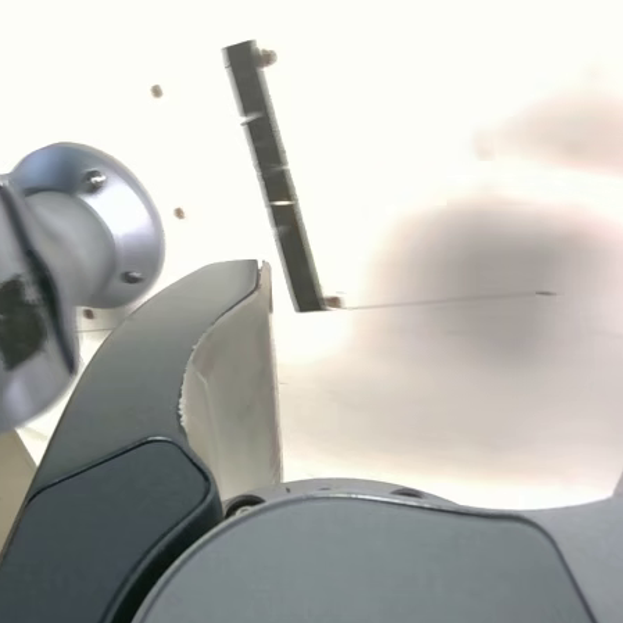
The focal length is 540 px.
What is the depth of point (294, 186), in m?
0.29
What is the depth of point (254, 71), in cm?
26.4
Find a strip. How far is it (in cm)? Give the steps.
Position in the image: (278, 178)
Opposite edges: (239, 44), (310, 311)
Size in the image = √((310 − 239)² + (311 − 44)²) = 276 px
True size ≈ 14.9 cm
Depth = focal length × true size / size in the image = 540 × 14.9 / 276 = 29.2 cm
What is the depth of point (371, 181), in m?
0.28
